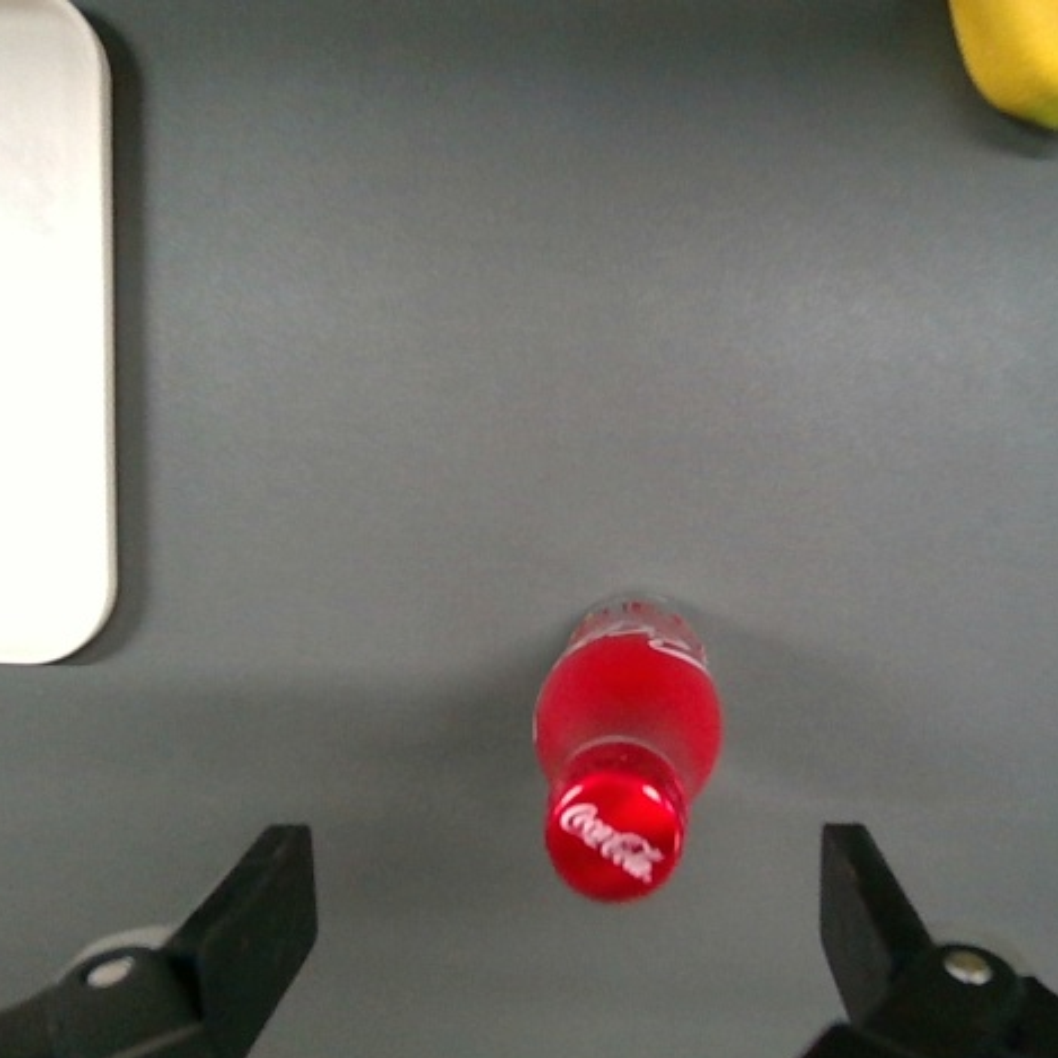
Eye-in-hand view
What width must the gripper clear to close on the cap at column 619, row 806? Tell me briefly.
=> About 27 millimeters across.
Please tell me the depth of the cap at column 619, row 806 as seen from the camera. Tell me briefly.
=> 172 millimeters or so.
